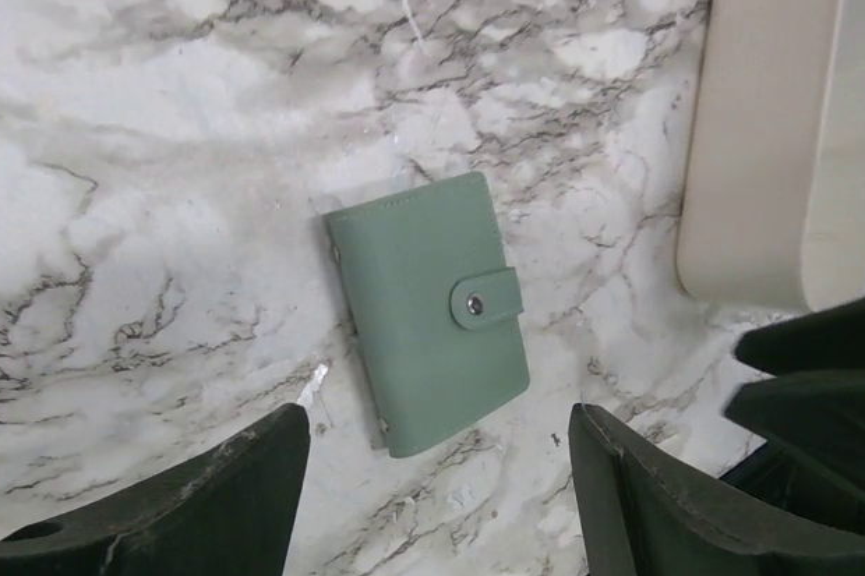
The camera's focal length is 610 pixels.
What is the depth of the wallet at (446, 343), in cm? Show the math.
Real span ≈ 10.3 cm
Edge pixels: (405, 193), (469, 426)
Apparent span = √((469 − 405)² + (426 − 193)²) = 242 px
Distance from the camera = focal length × real span ÷ apparent span = 610 × 10.3 ÷ 242 = 26.0 cm
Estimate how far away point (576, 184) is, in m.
0.318
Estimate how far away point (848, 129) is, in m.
0.385
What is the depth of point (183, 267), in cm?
20.4
